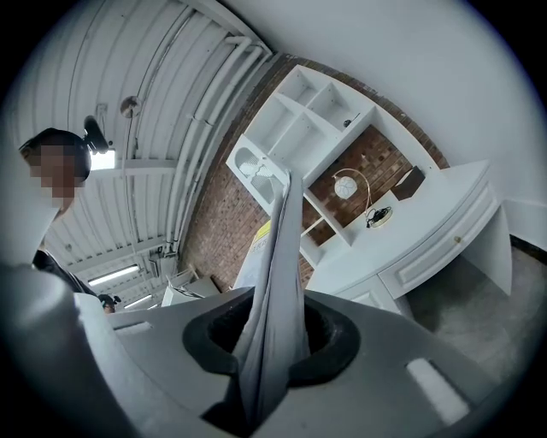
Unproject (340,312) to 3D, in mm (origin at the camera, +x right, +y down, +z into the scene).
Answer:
(36, 51, 57)

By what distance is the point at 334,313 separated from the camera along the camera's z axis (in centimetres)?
5.9

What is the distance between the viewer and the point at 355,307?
0.059 m

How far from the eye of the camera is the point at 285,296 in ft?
0.264

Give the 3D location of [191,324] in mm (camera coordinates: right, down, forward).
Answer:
(-41, 53, 47)

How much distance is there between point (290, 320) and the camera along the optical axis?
0.071 metres

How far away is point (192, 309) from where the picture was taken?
0.058 metres

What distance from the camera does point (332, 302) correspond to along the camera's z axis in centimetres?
6.8

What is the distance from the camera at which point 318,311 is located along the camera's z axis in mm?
67

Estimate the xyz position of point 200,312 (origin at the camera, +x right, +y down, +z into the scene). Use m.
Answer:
(-0.041, 0.052, 0.056)

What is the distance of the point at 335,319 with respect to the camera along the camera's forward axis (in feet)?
0.185

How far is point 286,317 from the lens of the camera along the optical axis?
0.072 m
